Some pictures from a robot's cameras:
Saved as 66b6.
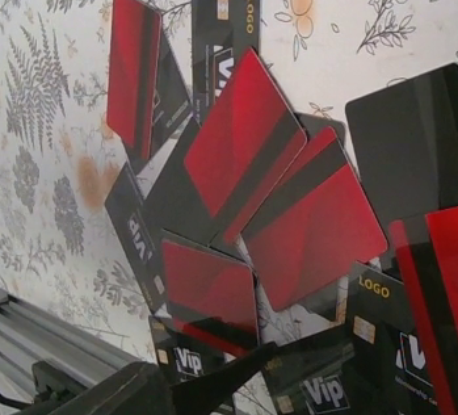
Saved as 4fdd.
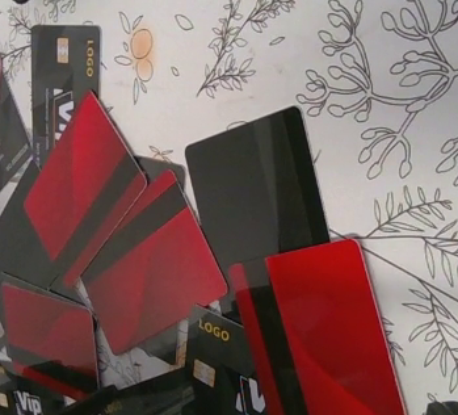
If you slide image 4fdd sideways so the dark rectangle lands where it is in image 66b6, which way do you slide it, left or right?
right
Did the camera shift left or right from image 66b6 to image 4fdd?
right
